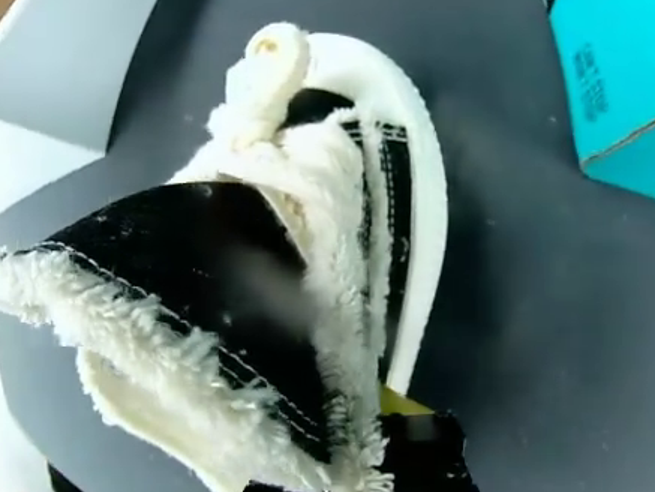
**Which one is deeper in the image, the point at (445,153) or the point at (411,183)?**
Farther: the point at (445,153)

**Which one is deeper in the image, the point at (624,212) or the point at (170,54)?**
Farther: the point at (170,54)

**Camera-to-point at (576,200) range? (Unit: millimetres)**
Estimated at 133 millimetres.

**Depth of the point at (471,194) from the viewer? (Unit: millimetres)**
That's 147 millimetres.

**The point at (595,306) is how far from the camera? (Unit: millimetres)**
It's 125 millimetres away.

